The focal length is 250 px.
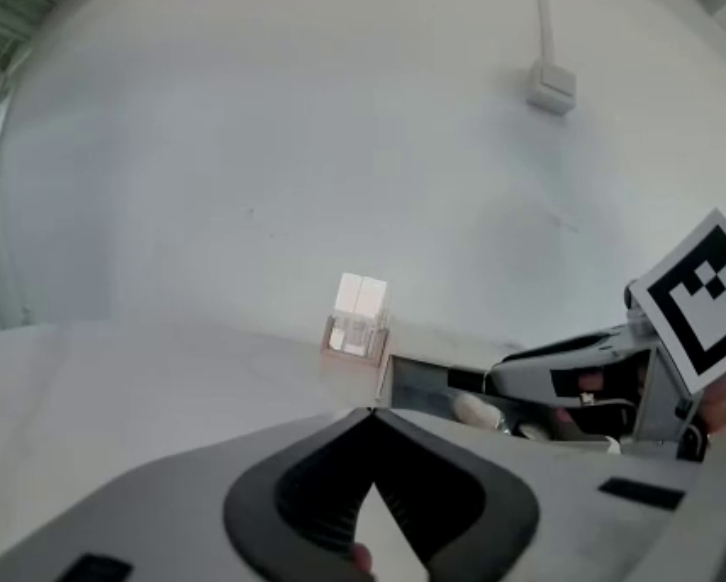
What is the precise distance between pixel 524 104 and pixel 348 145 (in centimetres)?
34.2

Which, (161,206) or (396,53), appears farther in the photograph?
(161,206)

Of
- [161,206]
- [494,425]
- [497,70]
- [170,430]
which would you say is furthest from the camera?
[161,206]

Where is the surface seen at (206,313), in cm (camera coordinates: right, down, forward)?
(-32.0, 4.6, 48.0)

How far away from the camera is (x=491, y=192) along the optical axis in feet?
1.29

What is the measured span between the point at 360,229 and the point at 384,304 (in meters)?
0.13

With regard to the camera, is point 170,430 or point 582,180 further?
point 582,180

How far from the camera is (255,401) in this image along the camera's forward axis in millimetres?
266

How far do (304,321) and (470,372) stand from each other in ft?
1.04

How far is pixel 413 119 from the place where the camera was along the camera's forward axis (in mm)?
394

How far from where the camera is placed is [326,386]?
1.077 feet

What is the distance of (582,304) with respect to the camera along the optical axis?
392 millimetres

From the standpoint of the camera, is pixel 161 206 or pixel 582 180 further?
pixel 161 206

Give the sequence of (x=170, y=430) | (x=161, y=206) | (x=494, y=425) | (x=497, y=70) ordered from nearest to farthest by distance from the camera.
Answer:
(x=170, y=430) → (x=494, y=425) → (x=497, y=70) → (x=161, y=206)

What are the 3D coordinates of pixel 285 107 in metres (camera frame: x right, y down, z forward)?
(-0.149, -0.347, 0.415)

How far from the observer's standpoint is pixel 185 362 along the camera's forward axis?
0.981ft

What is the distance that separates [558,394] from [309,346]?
0.38 m

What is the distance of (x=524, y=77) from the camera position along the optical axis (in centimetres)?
35.3

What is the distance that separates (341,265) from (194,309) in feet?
1.08

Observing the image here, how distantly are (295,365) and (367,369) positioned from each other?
4.40 inches

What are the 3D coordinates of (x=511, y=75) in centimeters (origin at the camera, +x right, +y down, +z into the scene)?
(28.0, -41.2, 35.6)

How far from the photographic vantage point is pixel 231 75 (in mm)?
414

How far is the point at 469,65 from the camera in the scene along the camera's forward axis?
36.5 centimetres
